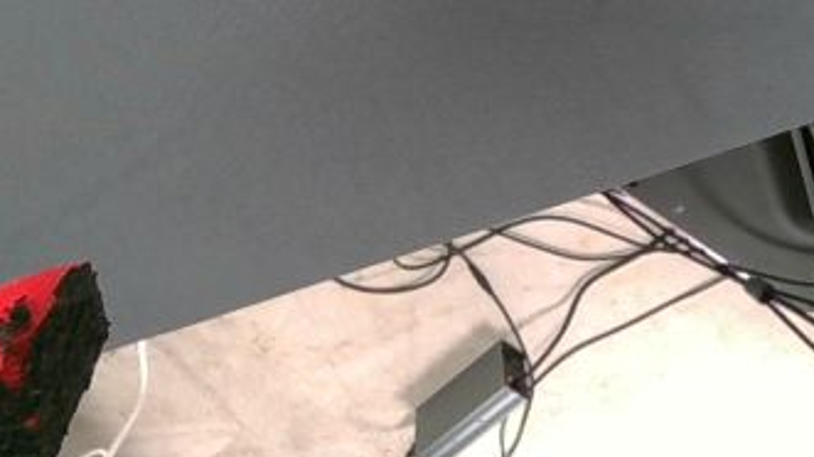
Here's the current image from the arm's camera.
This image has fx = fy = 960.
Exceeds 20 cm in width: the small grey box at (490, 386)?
no
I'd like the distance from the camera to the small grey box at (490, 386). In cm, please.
The small grey box at (490, 386) sits about 150.1 cm away.
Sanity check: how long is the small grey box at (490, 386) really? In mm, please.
About 239 mm, I think.
